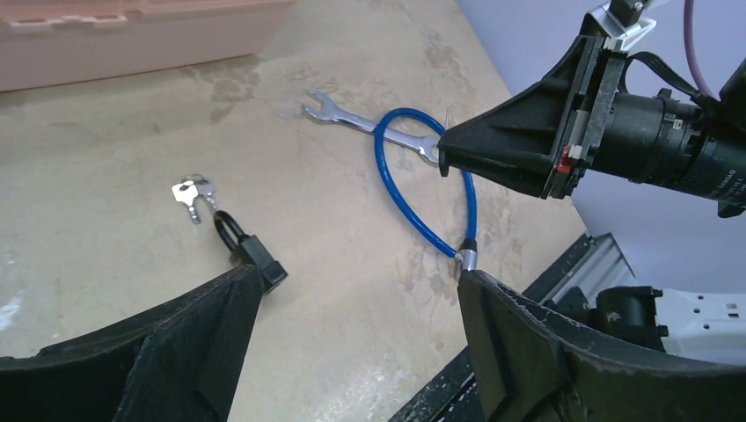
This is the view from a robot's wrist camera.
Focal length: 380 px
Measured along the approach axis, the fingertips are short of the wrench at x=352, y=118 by 14 in.
